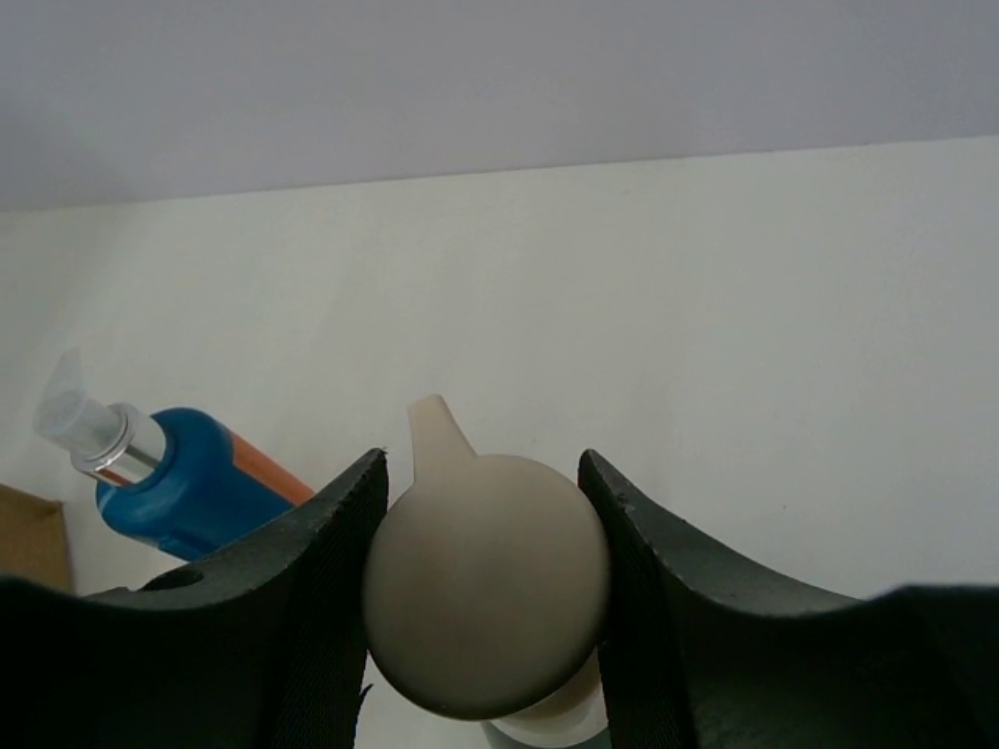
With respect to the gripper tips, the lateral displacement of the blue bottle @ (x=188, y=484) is 11.6cm to the left.
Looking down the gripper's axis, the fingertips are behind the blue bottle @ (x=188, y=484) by 3.9cm.
